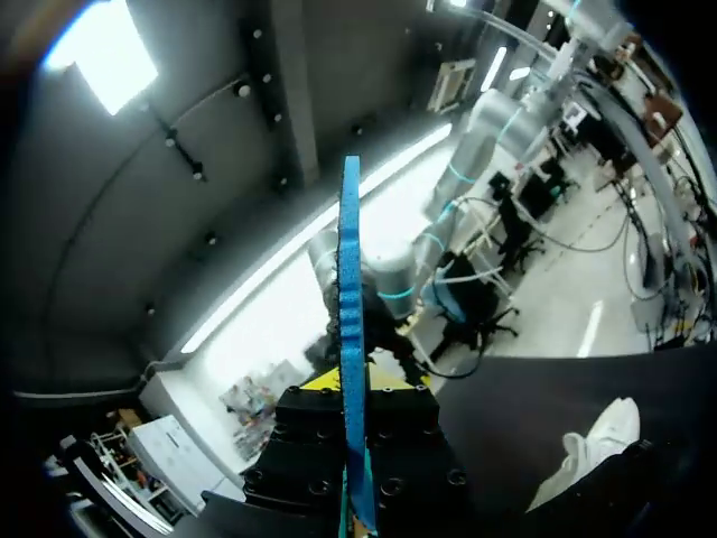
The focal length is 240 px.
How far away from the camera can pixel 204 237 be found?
2558 mm

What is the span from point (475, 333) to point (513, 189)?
2.824 meters

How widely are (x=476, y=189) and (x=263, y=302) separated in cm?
398.3

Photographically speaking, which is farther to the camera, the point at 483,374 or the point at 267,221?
the point at 267,221

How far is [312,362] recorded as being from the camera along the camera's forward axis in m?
2.569

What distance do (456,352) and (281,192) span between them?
3.216 meters

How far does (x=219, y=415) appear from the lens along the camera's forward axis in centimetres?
264.7

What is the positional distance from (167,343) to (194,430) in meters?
1.331

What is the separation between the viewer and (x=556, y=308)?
59.22 inches

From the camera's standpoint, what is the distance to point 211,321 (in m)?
2.631

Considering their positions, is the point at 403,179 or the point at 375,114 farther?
the point at 403,179

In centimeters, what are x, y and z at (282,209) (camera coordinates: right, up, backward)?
(-108.9, 93.8, -311.3)

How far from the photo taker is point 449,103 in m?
3.041

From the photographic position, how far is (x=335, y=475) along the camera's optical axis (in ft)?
0.174

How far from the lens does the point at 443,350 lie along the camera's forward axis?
9.941 feet

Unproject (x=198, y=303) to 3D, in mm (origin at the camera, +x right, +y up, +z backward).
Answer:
(-2257, -383, -2741)

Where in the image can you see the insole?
(351, 325)
